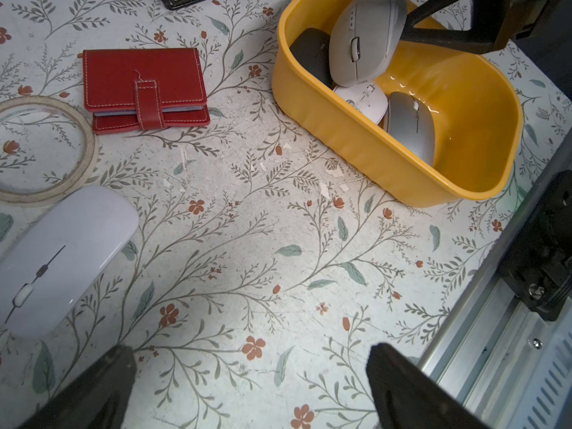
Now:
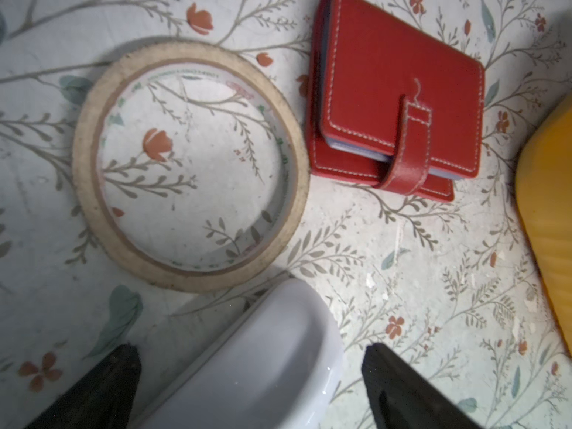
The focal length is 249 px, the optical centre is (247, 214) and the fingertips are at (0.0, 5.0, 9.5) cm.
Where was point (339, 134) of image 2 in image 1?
[96, 108]
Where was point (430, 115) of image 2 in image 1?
[155, 82]
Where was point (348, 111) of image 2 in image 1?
[99, 97]
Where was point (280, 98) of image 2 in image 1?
[69, 106]
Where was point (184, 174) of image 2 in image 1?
[27, 156]
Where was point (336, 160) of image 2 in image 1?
[107, 122]
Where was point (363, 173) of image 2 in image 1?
[126, 124]
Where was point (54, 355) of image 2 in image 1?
out of view
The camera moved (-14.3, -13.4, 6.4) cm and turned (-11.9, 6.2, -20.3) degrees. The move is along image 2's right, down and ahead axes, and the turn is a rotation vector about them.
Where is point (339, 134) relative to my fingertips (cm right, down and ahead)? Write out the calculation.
Match in image 1: (96, 108)
Lens distortion: small
With the camera's turn undone = (96, 108) rotated by (11.9, -6.2, 20.3) degrees = (98, -36)
Shift in x = 98 - 339 = -241 px
Pixels from centre = 98 - 247 = -149 px
Depth = (focal length * move right - pixels from centre * move ahead) / shift = (249 * (-14.3) - (-149) * 6.4) / (-241) = (-3560.7 - (-953.6)) / (-241) = -2607.1 / (-241) = 10.8 cm
Right of the camera ≈ 4.0 cm
Down from the camera ≈ -3.3 cm
From the fingertips = (right, down, depth) - fingertips = (4.0, -3.3, 10.8) - (0.0, 5.0, 9.5) = (4.0, -8.3, 1.3) cm
If I closed now, would that point be between the fingertips? no
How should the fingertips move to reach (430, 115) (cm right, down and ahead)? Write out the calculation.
Match in image 1: (155, 82)
Lens distortion: small
With the camera's turn undone = (155, 82) rotated by (11.9, -6.2, 20.3) degrees = (179, -37)
Shift in x = 179 - 430 = -251 px
Pixels from centre = 179 - 247 = -68 px
Depth = (focal length * move right - pixels from centre * move ahead) / shift = (249 * (-14.3) - (-68) * 6.4) / (-251) = (-3560.7 - (-435.2)) / (-251) = -3125.5 / (-251) = 12.5 cm
Right of the camera ≈ 9.2 cm
Down from the camera ≈ -4.7 cm
From the fingertips = (right, down, depth) - fingertips = (9.2, -4.7, 12.5) - (0.0, 5.0, 9.5) = (9.2, -9.7, 3.0) cm
If I closed now, would that point be between the fingertips? no
